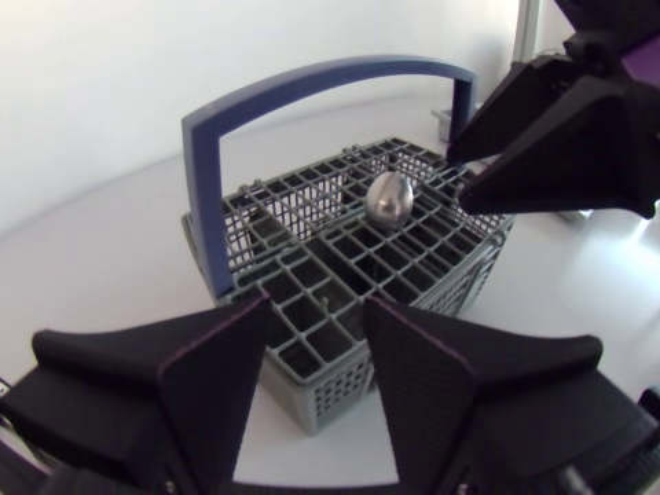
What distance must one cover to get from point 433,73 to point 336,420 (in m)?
0.25

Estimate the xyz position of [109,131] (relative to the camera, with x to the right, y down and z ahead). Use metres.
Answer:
(-0.384, -0.196, 0.416)

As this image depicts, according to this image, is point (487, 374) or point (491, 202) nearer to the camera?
point (487, 374)

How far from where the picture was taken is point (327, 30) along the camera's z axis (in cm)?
55.9

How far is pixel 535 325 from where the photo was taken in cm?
26.6

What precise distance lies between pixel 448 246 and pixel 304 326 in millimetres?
98

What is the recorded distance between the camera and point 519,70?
0.13 meters

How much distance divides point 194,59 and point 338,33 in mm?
330

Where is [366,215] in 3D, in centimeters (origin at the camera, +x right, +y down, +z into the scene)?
(2.3, -2.0, 19.1)

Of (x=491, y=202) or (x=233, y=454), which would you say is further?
(x=491, y=202)

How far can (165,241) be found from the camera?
350 mm

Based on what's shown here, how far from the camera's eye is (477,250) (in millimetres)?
177

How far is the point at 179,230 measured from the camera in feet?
1.21

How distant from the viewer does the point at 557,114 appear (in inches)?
3.24

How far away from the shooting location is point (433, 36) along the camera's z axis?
29.24 inches

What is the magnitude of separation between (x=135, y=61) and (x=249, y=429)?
0.55 m

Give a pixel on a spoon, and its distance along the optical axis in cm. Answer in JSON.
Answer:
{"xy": [387, 197], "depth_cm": 18.1}

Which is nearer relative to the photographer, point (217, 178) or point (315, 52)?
point (217, 178)
